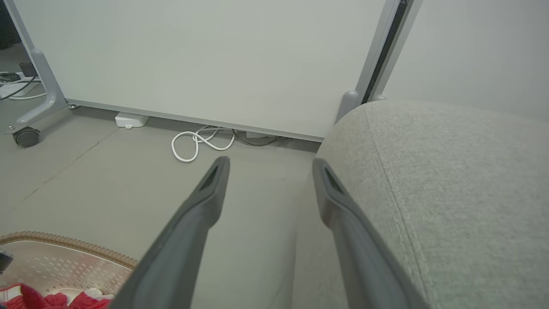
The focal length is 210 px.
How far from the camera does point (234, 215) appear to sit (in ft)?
1.71

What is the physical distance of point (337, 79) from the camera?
0.55 m

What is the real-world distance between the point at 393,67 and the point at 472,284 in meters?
0.54

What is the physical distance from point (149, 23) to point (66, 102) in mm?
490

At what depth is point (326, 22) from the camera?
0.47m

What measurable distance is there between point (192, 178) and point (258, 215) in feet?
0.72

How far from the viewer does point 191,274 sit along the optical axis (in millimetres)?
66

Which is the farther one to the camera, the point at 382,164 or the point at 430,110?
the point at 430,110

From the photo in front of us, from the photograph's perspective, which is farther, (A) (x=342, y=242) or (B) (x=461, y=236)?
(B) (x=461, y=236)

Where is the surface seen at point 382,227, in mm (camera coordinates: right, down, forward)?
(76, 51, 143)

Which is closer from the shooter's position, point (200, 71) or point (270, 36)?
point (270, 36)

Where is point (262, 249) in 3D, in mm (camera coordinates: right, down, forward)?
(-21, 211, 461)

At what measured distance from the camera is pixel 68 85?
67.5 centimetres

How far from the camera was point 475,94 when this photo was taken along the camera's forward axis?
20.29 inches

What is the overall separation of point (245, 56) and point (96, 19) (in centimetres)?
41.2

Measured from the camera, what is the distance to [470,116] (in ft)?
0.74

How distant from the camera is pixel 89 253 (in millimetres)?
271

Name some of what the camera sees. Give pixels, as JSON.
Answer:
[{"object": "coiled white cable", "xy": [197, 143]}]
